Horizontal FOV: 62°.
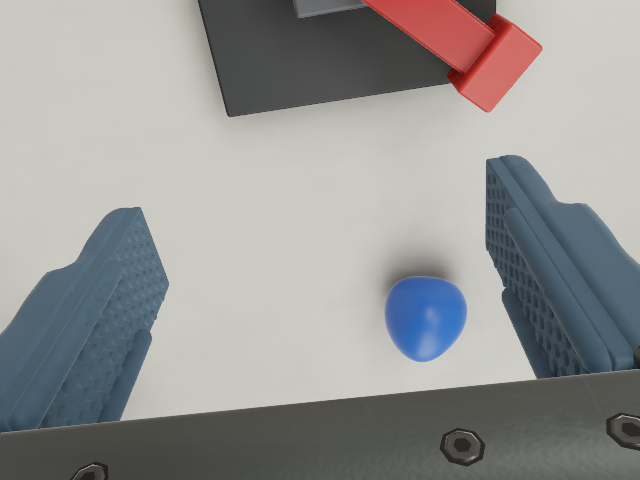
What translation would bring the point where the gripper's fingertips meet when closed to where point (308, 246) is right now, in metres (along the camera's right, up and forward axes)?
(-0.007, -0.008, 0.204)

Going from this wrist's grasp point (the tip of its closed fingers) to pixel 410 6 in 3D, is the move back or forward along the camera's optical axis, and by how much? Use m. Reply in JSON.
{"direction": "forward", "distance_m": 0.076}

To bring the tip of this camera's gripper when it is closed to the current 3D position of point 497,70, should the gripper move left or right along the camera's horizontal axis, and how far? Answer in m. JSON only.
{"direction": "right", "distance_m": 0.080}

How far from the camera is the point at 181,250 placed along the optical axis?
360 mm

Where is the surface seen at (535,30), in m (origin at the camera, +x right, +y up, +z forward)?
(0.115, 0.112, 0.285)

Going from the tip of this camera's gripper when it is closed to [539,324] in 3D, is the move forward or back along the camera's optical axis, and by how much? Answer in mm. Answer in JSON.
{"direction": "back", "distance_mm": 43}

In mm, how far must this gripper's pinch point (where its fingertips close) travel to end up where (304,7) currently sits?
130

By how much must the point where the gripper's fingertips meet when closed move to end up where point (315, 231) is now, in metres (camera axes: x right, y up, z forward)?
(-0.002, 0.001, 0.198)

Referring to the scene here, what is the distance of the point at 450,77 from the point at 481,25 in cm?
3.0

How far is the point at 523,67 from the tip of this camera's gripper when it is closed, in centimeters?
14.4

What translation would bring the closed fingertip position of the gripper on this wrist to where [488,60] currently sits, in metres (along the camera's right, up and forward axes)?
(0.075, 0.075, 0.082)

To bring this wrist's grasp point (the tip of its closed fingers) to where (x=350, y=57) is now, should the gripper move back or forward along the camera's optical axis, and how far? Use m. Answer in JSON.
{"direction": "forward", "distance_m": 0.120}

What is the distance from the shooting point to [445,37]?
9.31 inches

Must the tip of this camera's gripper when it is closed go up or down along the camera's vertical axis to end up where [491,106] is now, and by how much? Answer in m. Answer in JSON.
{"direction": "up", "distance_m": 0.057}

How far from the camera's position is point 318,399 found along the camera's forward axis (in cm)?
43.6

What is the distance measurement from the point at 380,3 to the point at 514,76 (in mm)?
68

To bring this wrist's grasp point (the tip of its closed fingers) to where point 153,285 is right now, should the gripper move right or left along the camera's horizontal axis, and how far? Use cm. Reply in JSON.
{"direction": "left", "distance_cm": 4.6}

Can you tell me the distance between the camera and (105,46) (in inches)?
11.44

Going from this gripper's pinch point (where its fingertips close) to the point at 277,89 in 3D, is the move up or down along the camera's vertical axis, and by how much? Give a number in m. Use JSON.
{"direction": "up", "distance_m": 0.075}
